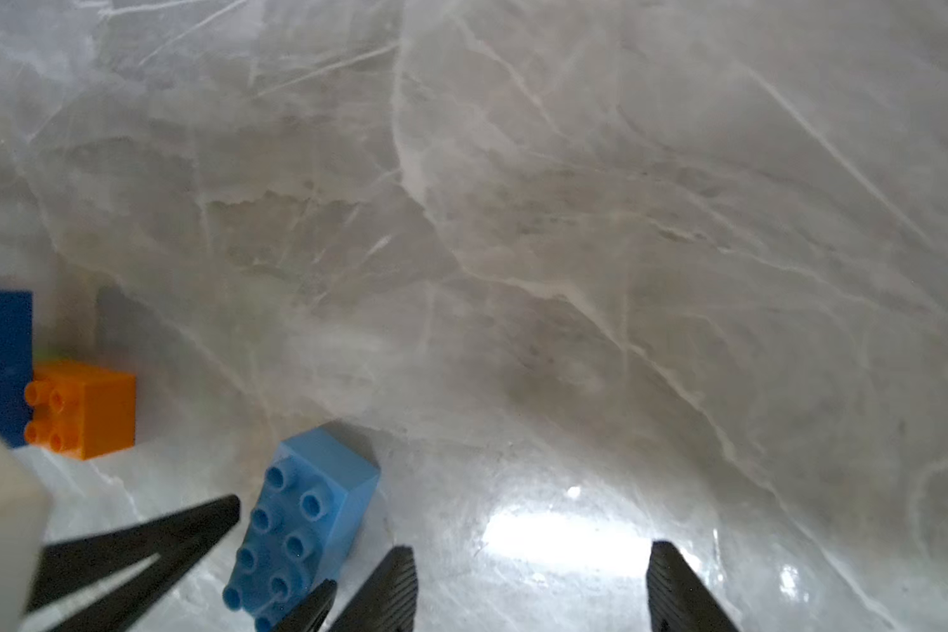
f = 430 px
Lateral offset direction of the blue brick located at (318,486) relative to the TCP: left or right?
From what I can see, left.
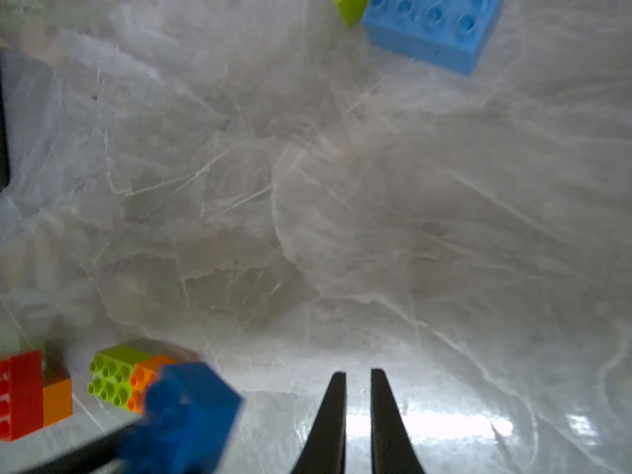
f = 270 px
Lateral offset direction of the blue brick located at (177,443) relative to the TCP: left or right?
From what I can see, left.
